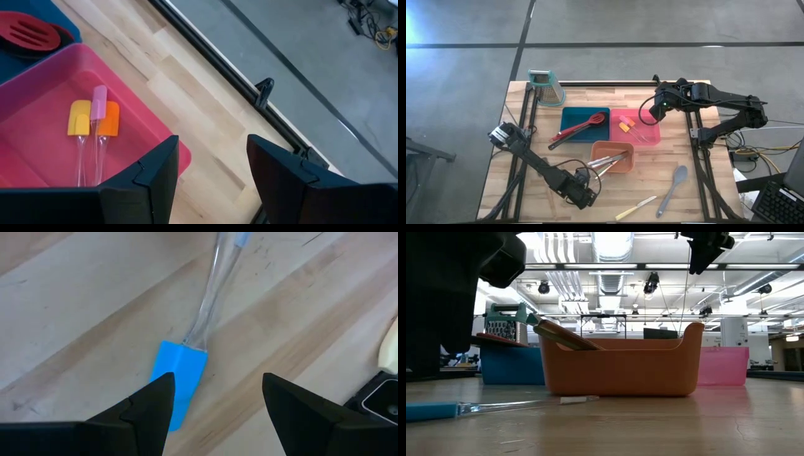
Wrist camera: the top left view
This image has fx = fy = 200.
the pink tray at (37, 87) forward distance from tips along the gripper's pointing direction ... 0.207 m
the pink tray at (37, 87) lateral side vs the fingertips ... left
